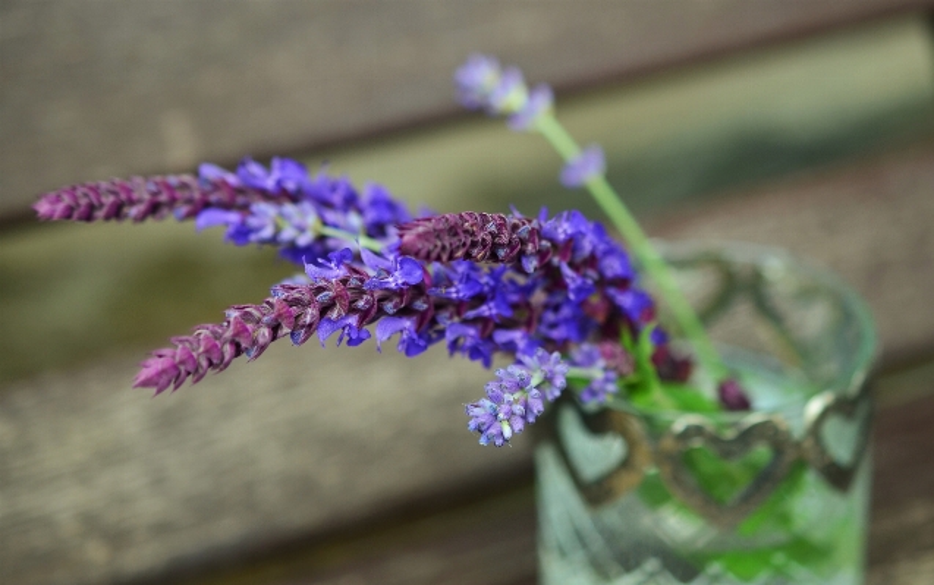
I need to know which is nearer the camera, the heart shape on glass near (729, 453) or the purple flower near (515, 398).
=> The purple flower.
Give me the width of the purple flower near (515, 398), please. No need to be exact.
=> I'd say 1 centimeter.
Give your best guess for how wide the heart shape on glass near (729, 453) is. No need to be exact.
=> Probably around 3 centimeters.
